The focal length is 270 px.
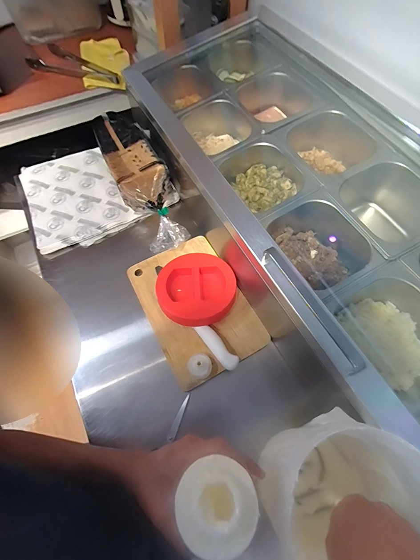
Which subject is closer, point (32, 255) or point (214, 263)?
point (214, 263)

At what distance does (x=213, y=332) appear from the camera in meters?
0.510

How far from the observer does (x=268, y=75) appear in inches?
25.71

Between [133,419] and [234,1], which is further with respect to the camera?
[234,1]

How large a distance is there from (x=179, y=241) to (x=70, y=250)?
0.267m

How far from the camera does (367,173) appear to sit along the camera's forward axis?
49.2cm

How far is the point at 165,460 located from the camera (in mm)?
302

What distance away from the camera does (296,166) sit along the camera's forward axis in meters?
0.526

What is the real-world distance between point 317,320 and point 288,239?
18.9 cm

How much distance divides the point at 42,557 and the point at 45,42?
1362mm

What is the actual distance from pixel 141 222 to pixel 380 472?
65.3 cm

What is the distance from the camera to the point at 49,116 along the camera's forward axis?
2.684 feet

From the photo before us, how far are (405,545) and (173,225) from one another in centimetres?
56.3

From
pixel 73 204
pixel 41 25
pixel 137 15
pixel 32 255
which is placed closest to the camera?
pixel 73 204

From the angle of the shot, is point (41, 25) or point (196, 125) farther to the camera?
point (41, 25)

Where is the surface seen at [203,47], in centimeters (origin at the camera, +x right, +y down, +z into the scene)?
(-1.6, -63.0, 72.0)

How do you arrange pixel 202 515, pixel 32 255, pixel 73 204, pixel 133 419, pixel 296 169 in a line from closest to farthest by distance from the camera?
pixel 202 515 → pixel 133 419 → pixel 296 169 → pixel 73 204 → pixel 32 255

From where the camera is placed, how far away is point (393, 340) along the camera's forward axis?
0.402 m

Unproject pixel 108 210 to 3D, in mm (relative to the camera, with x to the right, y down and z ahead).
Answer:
(-257, -176, 672)

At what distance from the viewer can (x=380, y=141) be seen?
0.512 meters

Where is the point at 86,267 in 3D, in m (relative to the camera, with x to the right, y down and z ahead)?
(-0.287, -0.028, 0.616)

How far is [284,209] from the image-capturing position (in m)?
0.476

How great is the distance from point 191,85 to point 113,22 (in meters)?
0.556
